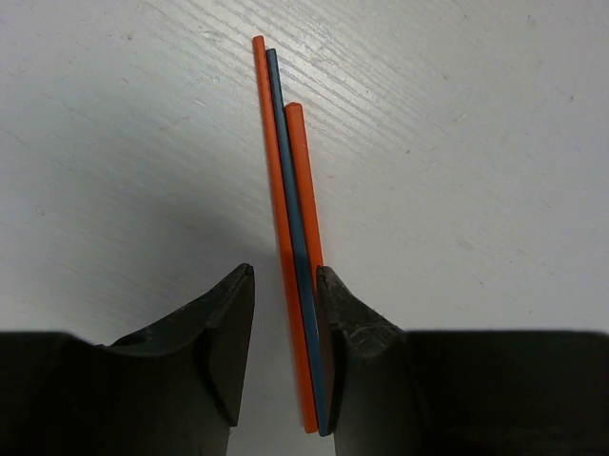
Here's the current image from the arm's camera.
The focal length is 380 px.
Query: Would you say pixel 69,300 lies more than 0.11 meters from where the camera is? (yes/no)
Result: Yes
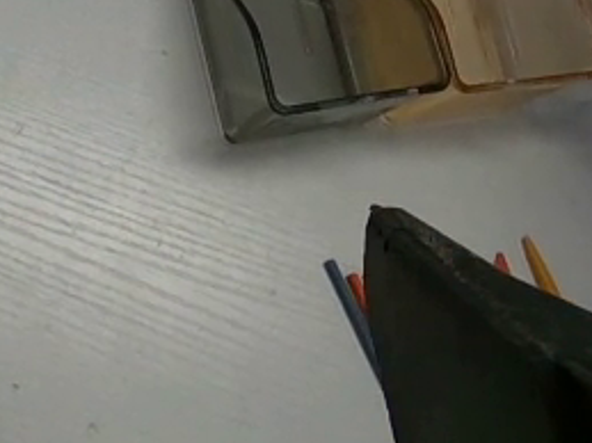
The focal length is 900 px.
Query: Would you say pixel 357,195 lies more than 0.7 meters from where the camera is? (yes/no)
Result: No
